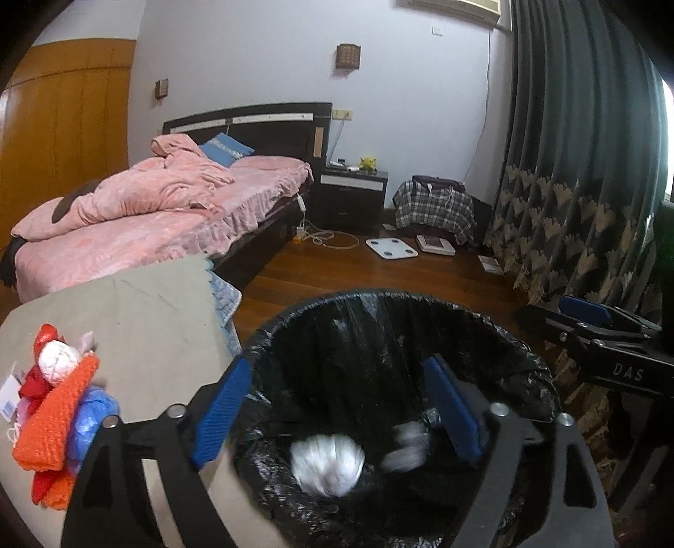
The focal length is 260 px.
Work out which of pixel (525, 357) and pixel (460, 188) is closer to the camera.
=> Pixel (525, 357)
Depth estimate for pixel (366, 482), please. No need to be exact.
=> 0.3 meters
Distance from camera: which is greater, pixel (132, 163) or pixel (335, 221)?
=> Pixel (132, 163)
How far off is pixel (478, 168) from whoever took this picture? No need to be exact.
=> 1.8 meters
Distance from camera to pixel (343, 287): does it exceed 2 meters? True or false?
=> False
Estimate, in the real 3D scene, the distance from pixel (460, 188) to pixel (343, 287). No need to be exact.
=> 1.3 meters
